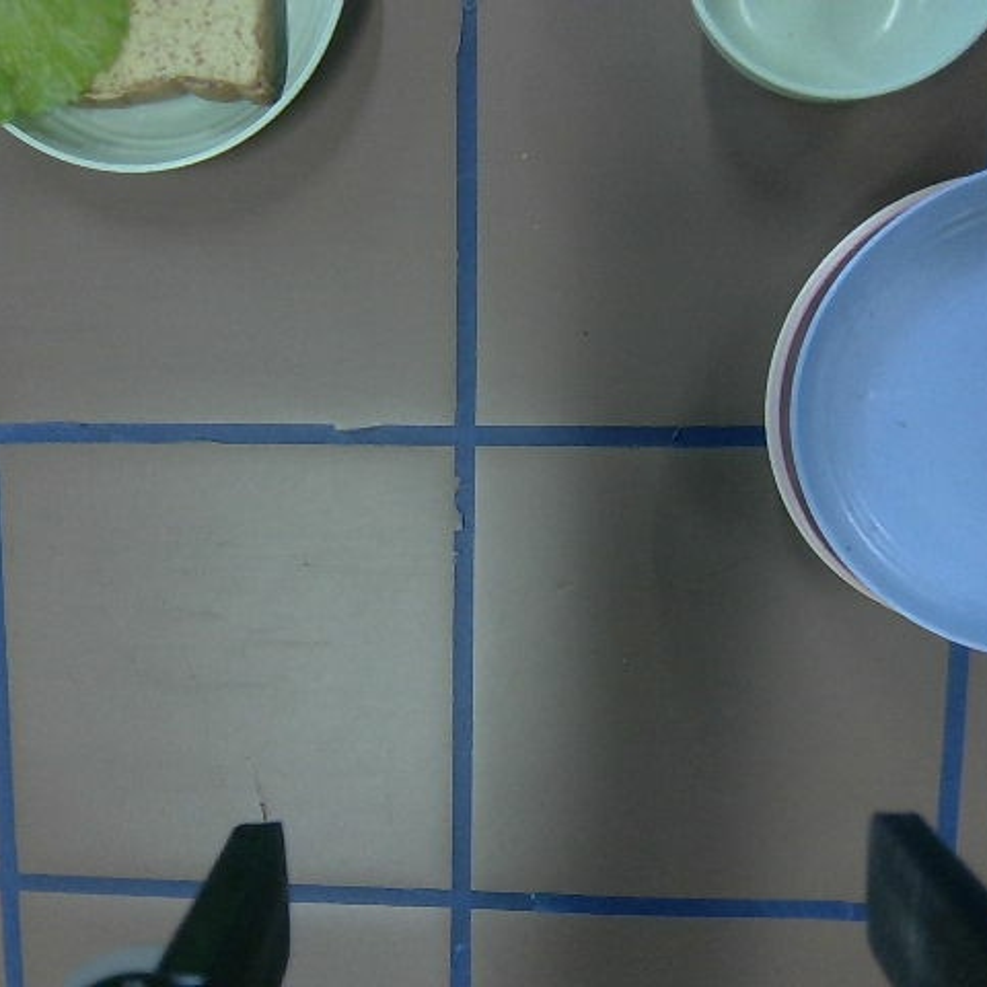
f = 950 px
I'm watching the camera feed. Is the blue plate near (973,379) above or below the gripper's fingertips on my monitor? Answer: In the picture, the blue plate near (973,379) is above the gripper's fingertips.
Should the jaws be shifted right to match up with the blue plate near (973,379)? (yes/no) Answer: yes
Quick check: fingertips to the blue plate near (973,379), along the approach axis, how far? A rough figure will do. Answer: Still 29 cm.
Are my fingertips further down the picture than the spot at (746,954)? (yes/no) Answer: No.
